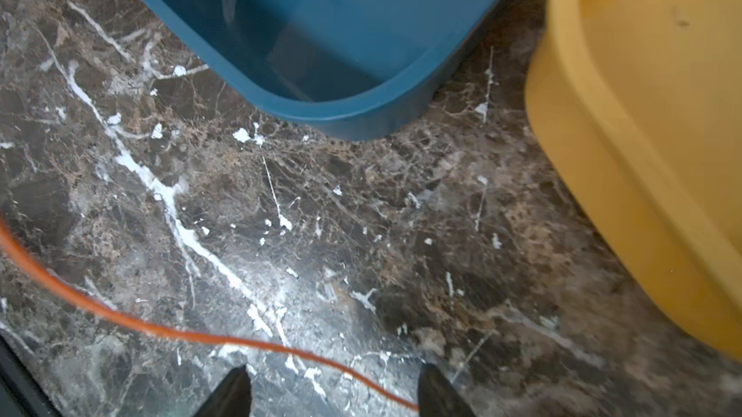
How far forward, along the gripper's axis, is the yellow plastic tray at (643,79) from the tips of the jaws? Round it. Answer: Approximately 7 centimeters.
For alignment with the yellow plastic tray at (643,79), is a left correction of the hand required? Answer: No.
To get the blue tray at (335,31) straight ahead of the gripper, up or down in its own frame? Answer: Up.
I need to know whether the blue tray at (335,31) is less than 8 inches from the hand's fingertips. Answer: Yes.
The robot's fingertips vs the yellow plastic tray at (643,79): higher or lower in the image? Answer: Lower.
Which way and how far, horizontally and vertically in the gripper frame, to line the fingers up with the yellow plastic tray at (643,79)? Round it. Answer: 13 centimeters to the right, 8 centimeters up.
